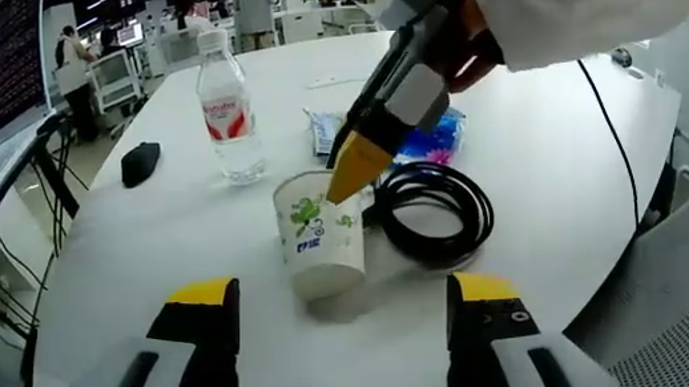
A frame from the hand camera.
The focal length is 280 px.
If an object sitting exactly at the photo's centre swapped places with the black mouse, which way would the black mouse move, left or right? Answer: right
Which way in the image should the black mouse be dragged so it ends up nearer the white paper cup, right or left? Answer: right
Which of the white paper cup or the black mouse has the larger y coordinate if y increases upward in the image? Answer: the black mouse
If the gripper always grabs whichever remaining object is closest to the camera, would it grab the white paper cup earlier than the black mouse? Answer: yes
